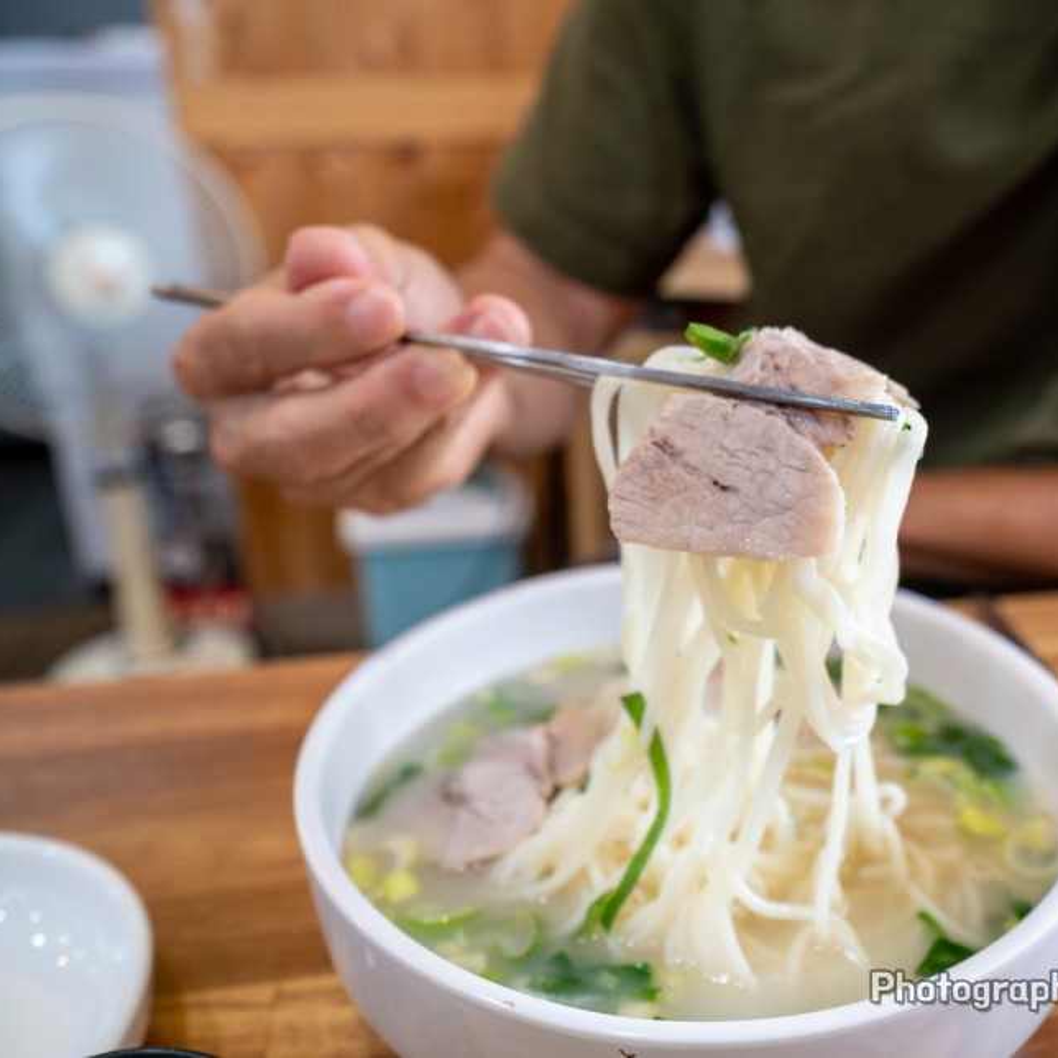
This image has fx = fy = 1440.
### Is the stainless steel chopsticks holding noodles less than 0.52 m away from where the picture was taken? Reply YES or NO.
YES

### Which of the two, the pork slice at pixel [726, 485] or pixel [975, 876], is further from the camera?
pixel [975, 876]

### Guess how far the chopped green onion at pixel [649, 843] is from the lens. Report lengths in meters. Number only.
0.387

